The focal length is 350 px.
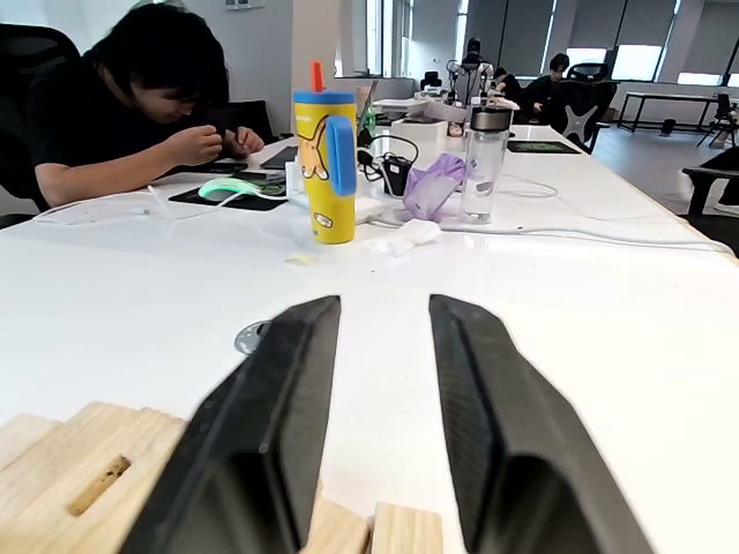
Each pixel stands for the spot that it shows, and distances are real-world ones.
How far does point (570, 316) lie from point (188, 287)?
1.312 feet

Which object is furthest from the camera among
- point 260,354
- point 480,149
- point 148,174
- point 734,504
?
point 148,174

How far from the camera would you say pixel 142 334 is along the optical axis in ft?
1.047

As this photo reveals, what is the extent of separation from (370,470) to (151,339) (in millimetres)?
230

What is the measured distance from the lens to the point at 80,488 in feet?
0.569

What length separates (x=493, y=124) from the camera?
47.5cm

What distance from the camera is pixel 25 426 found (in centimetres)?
21.0

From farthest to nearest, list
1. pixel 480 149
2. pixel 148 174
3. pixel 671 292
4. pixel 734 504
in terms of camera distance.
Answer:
pixel 148 174 → pixel 480 149 → pixel 671 292 → pixel 734 504

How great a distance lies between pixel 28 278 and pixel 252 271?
251 millimetres

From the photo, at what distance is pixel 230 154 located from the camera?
881 mm

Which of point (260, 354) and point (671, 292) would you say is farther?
point (671, 292)

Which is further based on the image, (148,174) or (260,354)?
(148,174)

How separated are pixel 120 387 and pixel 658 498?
36.4cm

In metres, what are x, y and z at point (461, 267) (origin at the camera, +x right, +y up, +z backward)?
(0.107, 0.032, -0.429)

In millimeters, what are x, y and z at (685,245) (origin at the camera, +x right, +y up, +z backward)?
(428, 66, -480)

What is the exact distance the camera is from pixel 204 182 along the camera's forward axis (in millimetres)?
725

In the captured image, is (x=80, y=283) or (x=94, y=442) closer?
(x=94, y=442)

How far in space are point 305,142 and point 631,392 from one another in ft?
1.379

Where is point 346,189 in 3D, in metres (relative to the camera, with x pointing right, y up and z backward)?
(-0.035, 0.135, -0.454)

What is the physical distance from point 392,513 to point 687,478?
18.1 centimetres

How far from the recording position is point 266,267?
16.80 inches

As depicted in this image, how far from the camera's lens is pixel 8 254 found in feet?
1.458

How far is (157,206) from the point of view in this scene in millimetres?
608
